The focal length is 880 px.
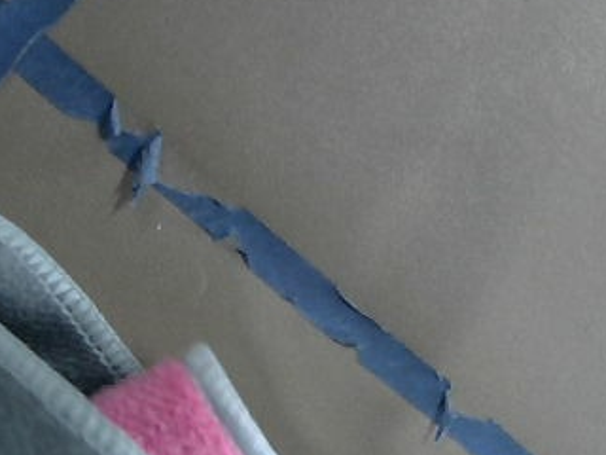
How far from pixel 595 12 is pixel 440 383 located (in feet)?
0.323

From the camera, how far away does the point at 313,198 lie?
7.98 inches

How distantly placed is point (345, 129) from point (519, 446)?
9.0 cm

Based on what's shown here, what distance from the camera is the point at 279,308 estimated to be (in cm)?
20.1

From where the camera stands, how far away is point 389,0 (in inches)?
8.13

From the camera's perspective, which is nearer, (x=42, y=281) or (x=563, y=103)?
(x=42, y=281)

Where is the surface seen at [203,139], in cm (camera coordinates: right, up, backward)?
(-2.2, 1.9, -19.7)

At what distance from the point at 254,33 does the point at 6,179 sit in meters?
0.062

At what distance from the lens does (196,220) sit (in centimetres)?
19.6

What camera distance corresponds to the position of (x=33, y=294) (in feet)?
0.615

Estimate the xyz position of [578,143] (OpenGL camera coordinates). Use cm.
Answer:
(6.8, 2.1, -21.9)

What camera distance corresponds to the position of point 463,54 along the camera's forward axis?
21.1 centimetres

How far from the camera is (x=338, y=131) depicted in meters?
0.204

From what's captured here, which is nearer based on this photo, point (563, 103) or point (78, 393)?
point (78, 393)

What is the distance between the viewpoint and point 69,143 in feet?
0.622

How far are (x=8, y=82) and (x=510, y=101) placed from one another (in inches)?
4.50

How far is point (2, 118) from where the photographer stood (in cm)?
18.6

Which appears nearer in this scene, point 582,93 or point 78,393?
point 78,393

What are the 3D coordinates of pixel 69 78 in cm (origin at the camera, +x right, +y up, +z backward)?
(-4.9, 3.1, -19.0)

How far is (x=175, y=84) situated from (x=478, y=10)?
0.242ft
